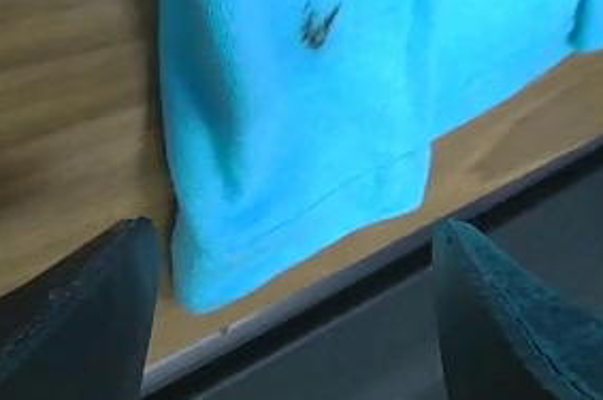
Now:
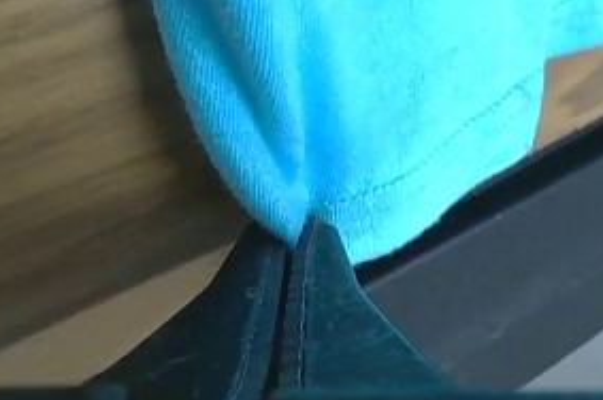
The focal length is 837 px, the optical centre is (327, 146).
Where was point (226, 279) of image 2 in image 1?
on the gripper
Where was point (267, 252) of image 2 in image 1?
on the gripper
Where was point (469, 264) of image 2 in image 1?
[414, 305]
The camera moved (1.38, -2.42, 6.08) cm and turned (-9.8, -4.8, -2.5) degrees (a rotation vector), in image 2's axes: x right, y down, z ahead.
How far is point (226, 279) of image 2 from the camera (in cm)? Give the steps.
In image 1: it moves with the camera, so can't triangulate
Estimated depth ≈ 11.2 cm
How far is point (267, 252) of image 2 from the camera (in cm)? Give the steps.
In image 1: it moves with the camera, so can't triangulate
Estimated depth ≈ 12.4 cm
